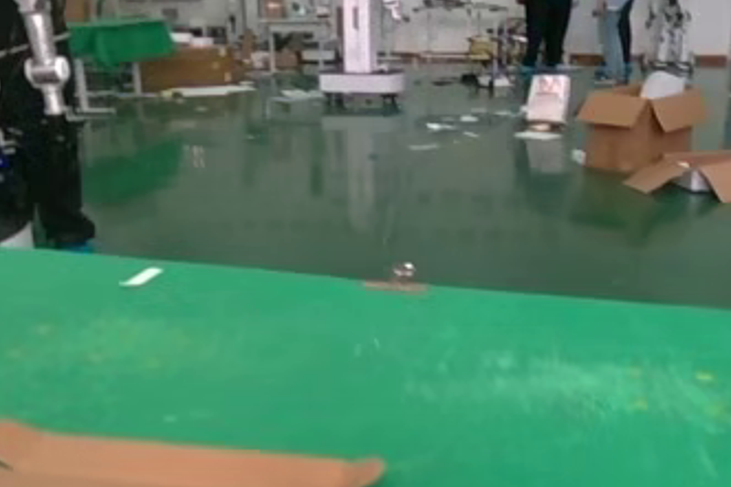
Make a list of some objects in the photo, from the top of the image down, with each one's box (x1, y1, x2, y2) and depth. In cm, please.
open brown cardboard box: [579, 84, 707, 174], 371.6 cm
metal binder clip: [366, 262, 427, 293], 97.1 cm

